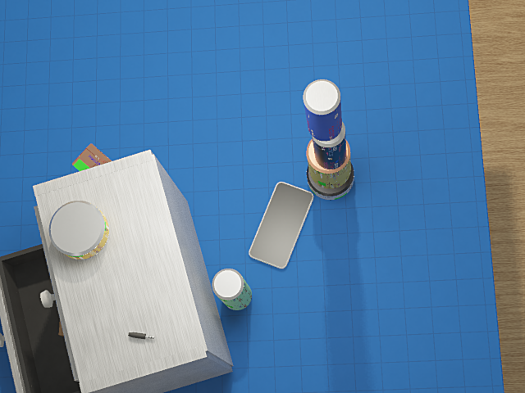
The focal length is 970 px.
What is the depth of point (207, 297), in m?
1.629
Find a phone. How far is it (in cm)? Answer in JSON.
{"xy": [281, 225], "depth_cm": 174.4}
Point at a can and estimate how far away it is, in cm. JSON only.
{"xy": [79, 229], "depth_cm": 143.5}
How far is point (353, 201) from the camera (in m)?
1.750
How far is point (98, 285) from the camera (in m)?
1.447
